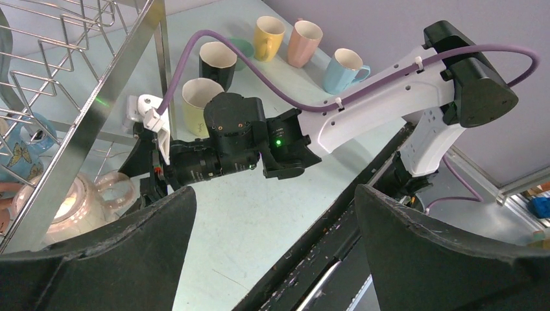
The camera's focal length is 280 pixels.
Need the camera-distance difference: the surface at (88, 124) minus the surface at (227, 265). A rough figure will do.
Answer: approx. -313 millimeters
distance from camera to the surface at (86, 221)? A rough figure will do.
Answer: approx. 352 millimeters
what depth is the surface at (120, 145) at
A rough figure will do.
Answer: approx. 565 millimeters
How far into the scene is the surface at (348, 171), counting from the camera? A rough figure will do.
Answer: approx. 691 millimeters
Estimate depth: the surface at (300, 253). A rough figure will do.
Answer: approx. 556 millimeters
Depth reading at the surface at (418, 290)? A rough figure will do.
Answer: approx. 82 millimeters
